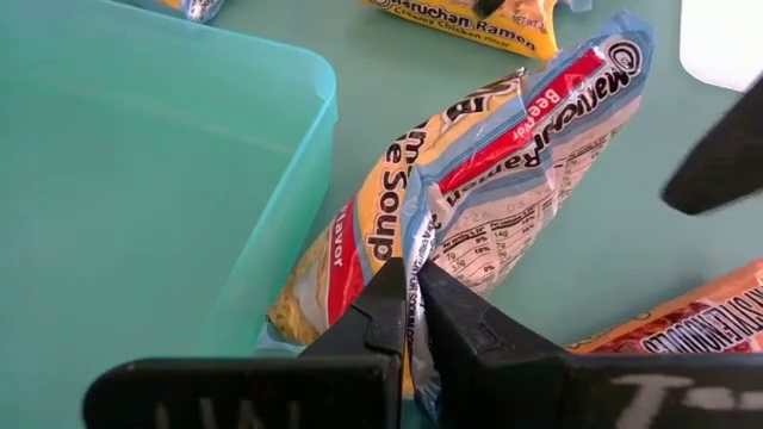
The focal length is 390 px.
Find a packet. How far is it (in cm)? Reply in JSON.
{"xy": [472, 179], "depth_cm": 9.4}
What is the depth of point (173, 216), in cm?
19.1
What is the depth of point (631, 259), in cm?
18.5
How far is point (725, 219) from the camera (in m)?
0.194
